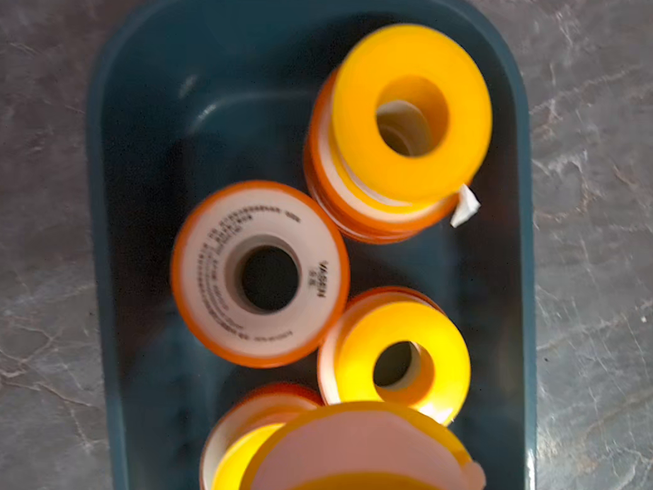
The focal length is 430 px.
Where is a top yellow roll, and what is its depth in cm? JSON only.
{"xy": [407, 71], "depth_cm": 15.2}
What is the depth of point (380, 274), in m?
0.227
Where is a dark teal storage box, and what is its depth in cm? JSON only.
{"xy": [218, 60], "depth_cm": 18.6}
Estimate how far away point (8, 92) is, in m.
0.204
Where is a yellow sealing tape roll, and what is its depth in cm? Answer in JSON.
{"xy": [390, 315], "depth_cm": 17.8}
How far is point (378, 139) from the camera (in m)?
0.151
